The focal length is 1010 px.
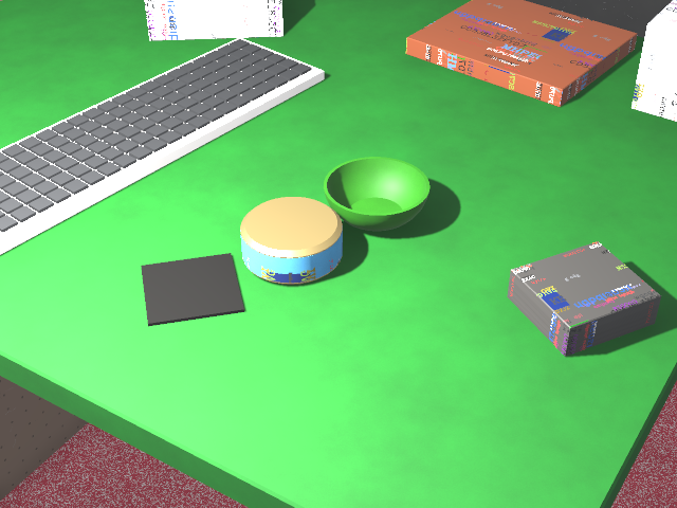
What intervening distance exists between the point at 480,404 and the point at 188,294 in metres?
0.253

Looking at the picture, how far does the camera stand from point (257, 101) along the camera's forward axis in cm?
104.7

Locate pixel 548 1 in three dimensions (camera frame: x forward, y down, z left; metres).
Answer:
(1.601, -0.400, -0.333)

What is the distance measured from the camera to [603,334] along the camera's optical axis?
0.764 m

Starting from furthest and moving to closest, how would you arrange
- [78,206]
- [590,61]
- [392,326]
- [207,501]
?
1. [207,501]
2. [590,61]
3. [78,206]
4. [392,326]

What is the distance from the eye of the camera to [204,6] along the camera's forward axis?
3.846ft

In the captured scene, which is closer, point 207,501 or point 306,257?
point 306,257

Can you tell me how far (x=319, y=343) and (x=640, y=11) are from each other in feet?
3.253

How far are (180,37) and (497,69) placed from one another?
1.239 ft

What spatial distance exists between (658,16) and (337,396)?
550mm

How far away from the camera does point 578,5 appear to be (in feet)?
5.177

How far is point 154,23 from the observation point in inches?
46.48

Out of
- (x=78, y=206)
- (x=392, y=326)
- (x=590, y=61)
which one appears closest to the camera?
(x=392, y=326)

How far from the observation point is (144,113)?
3.350 feet

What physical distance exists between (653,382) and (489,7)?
0.618 meters

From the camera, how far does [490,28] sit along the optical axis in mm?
1169

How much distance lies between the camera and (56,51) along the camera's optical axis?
117.3 cm

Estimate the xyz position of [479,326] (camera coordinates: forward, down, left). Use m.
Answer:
(0.787, 0.056, -0.110)

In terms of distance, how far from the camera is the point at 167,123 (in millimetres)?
1006

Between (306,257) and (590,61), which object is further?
(590,61)

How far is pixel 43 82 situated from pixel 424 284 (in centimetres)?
53.2

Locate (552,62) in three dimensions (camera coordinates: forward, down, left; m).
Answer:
(1.098, -0.208, -0.233)
